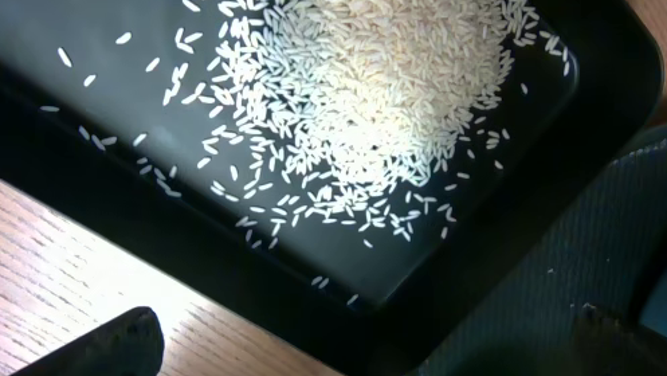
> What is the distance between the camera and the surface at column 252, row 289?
19.4 centimetres.
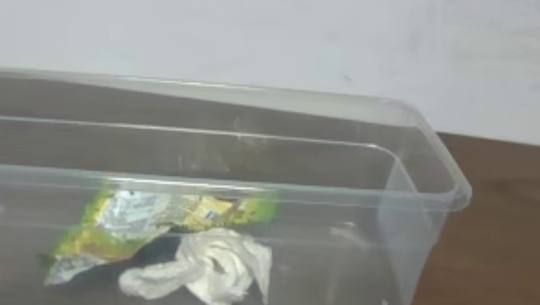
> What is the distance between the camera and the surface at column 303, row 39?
59.4 centimetres.
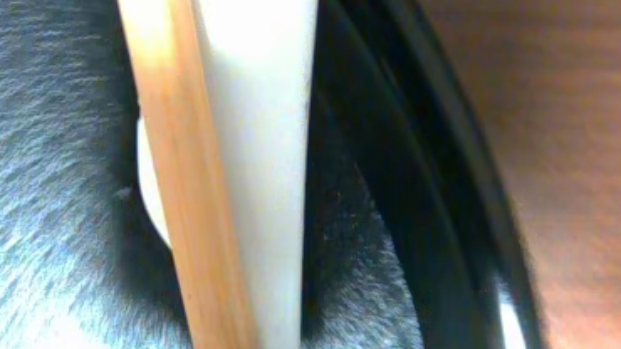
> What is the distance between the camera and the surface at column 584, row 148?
10.8 centimetres.
